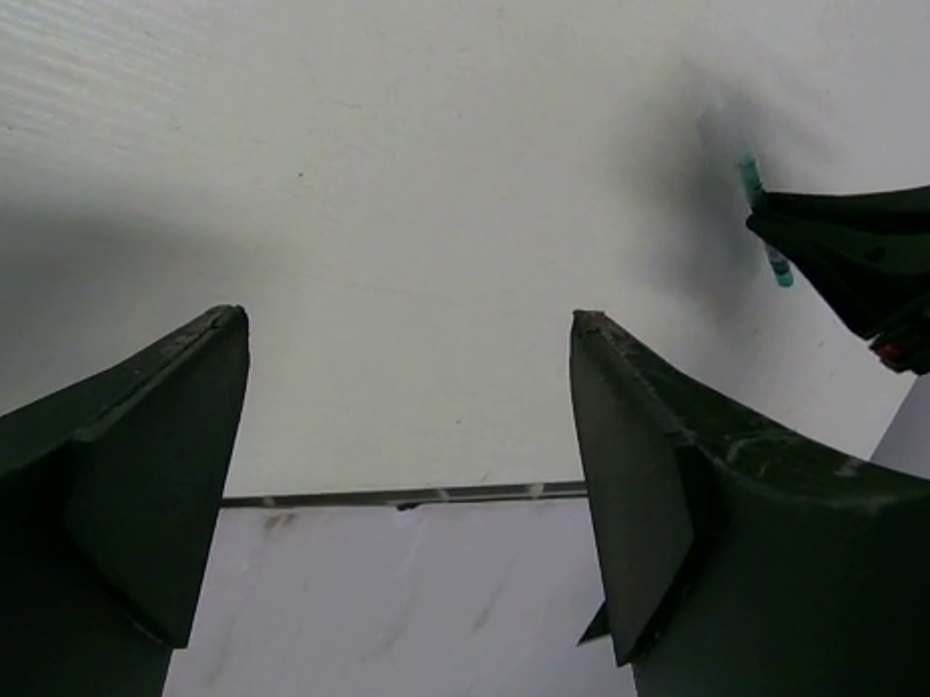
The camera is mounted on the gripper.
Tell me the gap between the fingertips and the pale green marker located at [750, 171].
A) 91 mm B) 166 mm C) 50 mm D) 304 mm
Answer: D) 304 mm
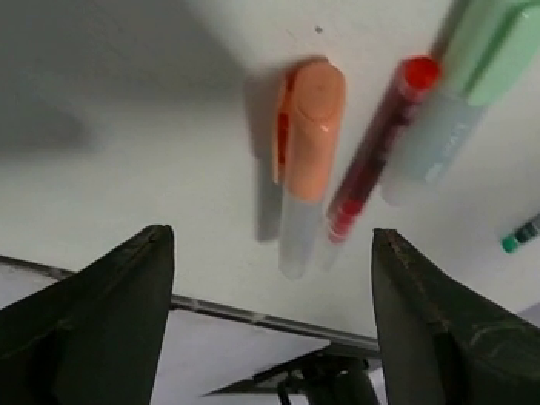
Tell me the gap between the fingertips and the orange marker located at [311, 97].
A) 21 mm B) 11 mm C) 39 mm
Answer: C) 39 mm
